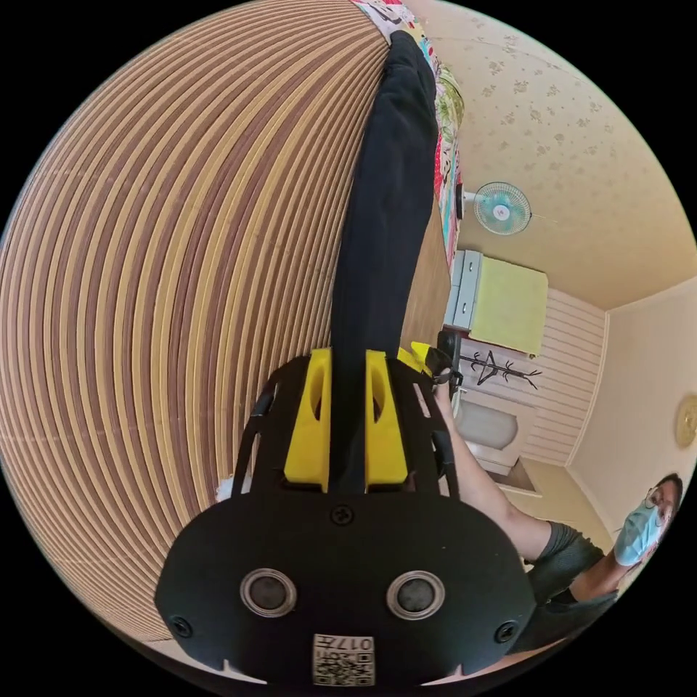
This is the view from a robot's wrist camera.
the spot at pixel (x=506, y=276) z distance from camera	1837 millimetres.
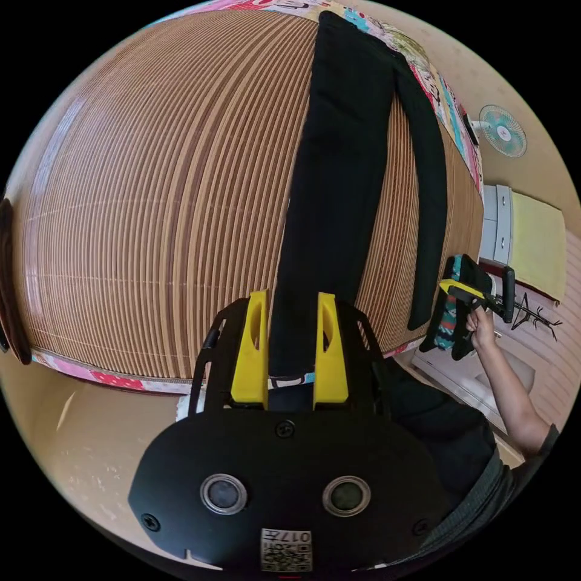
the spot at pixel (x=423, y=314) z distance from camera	466 millimetres.
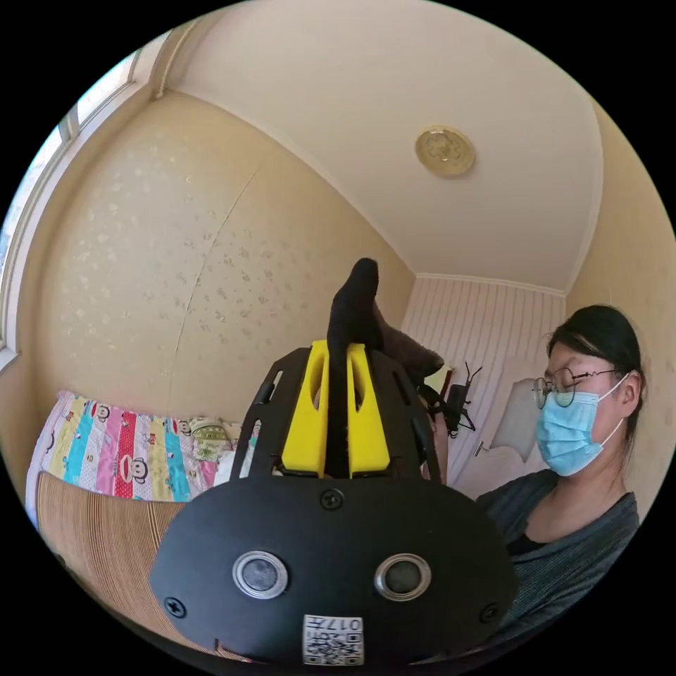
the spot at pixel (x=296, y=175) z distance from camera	1313 millimetres.
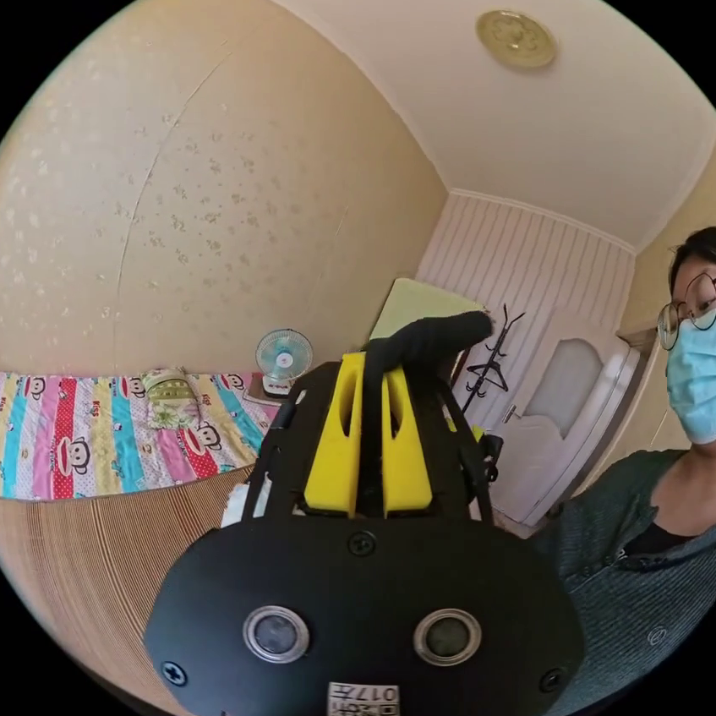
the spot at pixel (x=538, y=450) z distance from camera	1954 millimetres.
